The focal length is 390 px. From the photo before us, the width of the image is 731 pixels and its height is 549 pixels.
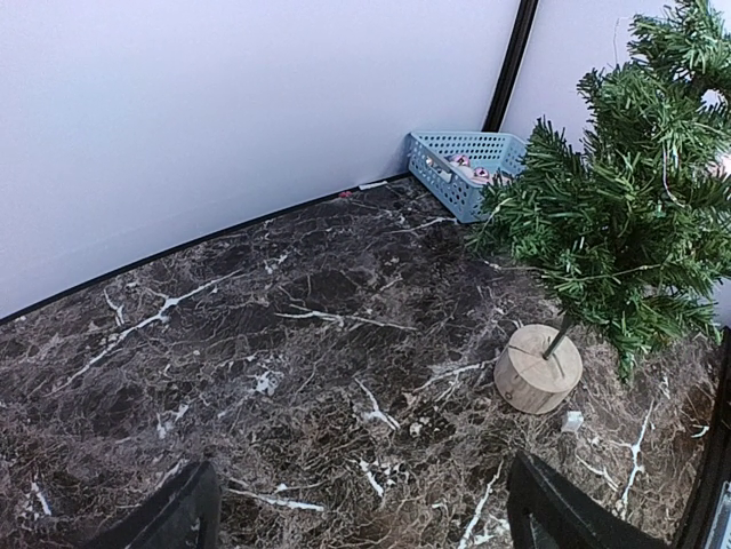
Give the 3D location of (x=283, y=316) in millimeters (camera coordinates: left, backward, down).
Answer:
(85, -454, 47)

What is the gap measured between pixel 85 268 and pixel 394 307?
425 millimetres

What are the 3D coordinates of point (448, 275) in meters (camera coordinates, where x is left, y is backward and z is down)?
(-0.132, -0.550, -0.002)

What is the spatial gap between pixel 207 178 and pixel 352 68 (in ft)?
0.91

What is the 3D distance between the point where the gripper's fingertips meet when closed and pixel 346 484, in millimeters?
264

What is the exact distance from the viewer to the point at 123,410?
0.33 meters

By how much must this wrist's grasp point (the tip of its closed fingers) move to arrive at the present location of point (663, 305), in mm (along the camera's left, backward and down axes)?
(-219, -130, -33)

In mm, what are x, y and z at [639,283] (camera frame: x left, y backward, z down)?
(-193, -219, 5)

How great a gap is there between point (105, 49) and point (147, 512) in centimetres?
44.8

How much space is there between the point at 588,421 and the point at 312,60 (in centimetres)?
59.9

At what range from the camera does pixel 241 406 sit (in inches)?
14.22

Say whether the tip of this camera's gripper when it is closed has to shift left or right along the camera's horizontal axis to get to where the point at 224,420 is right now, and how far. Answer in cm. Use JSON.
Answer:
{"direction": "left", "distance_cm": 13.0}

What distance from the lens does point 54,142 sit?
332 mm

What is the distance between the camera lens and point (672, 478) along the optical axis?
13.10 inches

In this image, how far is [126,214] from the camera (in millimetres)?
452

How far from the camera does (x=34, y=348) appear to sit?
350mm

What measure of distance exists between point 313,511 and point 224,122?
465 mm

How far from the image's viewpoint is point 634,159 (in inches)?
8.14

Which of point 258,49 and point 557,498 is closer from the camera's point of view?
point 557,498

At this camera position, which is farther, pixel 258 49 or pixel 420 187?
pixel 420 187

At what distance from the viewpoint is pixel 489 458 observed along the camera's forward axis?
353 millimetres

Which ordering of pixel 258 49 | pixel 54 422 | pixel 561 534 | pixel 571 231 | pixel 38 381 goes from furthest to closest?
1. pixel 258 49
2. pixel 38 381
3. pixel 54 422
4. pixel 571 231
5. pixel 561 534

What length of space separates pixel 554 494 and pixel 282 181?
0.59 metres

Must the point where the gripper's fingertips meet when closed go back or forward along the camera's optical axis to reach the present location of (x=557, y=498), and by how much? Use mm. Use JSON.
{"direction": "back", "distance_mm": 26}

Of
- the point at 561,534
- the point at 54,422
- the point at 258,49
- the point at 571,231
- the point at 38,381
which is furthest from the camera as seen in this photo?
the point at 258,49

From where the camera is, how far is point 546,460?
0.35 m
